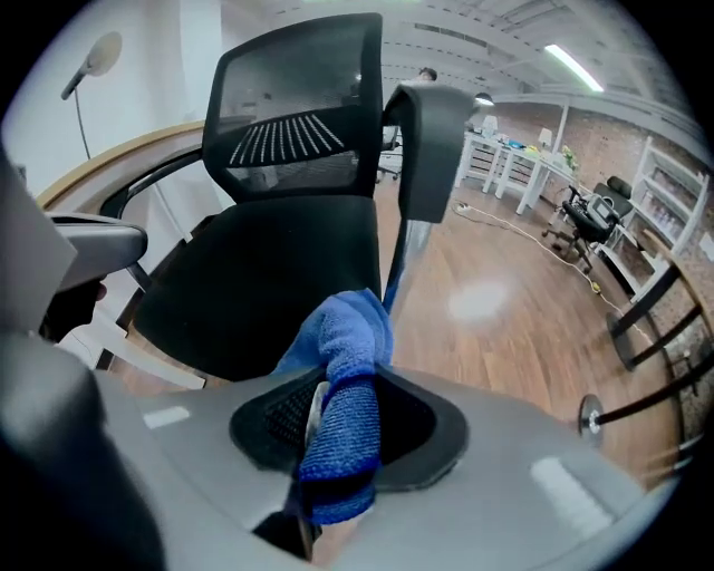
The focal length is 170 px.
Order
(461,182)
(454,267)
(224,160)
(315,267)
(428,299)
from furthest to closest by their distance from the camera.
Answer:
(461,182)
(454,267)
(428,299)
(224,160)
(315,267)

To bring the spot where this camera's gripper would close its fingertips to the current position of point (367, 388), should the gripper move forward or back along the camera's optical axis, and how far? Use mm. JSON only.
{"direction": "back", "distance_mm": 29}

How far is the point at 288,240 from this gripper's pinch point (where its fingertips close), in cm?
27.7

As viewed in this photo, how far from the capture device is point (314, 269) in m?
0.263

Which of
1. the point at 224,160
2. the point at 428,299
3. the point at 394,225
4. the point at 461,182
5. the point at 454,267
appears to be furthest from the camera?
the point at 461,182

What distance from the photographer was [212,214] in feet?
4.130

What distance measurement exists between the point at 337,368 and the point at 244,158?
1.760 ft

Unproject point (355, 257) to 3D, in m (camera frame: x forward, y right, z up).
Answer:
(0.276, 0.001, 0.040)

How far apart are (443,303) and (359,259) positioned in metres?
0.621

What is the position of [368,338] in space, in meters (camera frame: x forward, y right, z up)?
(0.103, 0.009, -0.036)

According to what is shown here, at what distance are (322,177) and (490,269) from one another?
1.069 metres

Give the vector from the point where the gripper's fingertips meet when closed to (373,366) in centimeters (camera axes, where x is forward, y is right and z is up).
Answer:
(-1.9, 1.7, 0.5)

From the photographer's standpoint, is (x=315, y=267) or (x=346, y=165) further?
(x=346, y=165)

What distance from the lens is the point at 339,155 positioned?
0.334m

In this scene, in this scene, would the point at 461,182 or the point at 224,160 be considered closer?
the point at 224,160

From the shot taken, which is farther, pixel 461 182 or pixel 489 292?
pixel 461 182

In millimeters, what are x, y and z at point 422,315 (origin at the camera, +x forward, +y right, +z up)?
(687, 290, -146)

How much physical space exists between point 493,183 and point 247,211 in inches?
131.91

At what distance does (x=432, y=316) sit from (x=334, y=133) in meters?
0.720

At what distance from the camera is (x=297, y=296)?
0.234 metres

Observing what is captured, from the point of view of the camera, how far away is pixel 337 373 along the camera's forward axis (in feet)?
0.275

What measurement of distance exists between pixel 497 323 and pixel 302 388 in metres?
0.901

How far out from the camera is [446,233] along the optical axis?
1137 mm

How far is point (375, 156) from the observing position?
31.7cm

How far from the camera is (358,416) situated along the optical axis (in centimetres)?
6.7

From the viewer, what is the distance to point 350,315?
11.6 centimetres

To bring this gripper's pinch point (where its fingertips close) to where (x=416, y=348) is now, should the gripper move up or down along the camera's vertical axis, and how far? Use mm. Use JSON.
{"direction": "down", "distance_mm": 202}
